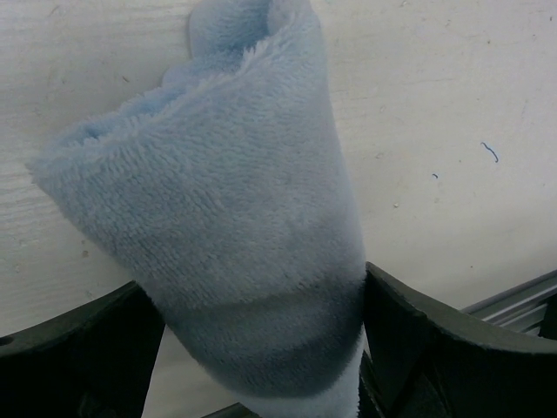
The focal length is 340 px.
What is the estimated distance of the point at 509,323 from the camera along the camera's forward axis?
1.021 feet

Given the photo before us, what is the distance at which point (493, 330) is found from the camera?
7.8 cm

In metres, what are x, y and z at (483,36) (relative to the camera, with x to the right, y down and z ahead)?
(0.106, -0.094, 0.179)

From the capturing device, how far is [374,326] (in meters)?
0.122

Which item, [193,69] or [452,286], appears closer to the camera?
[193,69]

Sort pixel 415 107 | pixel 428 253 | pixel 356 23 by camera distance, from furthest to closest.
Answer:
1. pixel 428 253
2. pixel 415 107
3. pixel 356 23

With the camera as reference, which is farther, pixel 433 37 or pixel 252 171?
pixel 433 37

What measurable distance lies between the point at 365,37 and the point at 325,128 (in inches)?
3.49

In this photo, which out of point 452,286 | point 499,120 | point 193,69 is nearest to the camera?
point 193,69

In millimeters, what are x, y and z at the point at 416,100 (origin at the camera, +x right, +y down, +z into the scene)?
(70, -59, 179)

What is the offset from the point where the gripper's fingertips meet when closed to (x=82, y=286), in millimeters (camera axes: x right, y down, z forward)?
(-83, 9, 3)

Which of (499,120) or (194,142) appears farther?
(499,120)

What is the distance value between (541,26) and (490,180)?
92 millimetres

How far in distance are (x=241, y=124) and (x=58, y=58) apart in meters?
0.084

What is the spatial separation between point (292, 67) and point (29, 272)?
5.42 inches

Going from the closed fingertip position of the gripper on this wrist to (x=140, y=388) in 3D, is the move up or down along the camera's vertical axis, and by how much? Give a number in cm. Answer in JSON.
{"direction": "down", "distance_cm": 3.4}

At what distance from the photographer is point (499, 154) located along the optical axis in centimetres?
22.0

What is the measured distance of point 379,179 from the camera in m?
0.191

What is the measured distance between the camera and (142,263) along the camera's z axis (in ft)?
0.295

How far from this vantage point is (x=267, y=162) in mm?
87

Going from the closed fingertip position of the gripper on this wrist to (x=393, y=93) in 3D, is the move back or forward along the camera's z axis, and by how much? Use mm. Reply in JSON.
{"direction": "forward", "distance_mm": 24}

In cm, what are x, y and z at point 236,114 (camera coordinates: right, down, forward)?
(-1.1, -2.3, 7.9)

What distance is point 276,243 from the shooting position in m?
0.097

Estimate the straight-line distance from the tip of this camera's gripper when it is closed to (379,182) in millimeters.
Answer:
86

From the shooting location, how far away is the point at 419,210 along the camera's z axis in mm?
212

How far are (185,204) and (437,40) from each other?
0.518ft

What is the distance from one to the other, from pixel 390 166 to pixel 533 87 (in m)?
0.109
